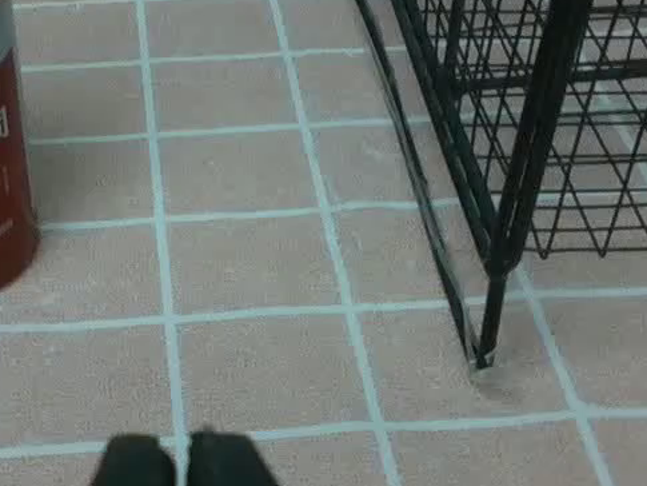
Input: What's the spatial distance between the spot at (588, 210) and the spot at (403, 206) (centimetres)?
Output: 5
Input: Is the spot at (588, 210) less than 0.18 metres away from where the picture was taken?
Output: No.
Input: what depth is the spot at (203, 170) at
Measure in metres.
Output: 0.36
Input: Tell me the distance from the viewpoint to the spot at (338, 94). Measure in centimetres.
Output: 39
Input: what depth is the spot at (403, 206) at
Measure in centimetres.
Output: 36
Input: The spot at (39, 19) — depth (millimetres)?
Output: 416
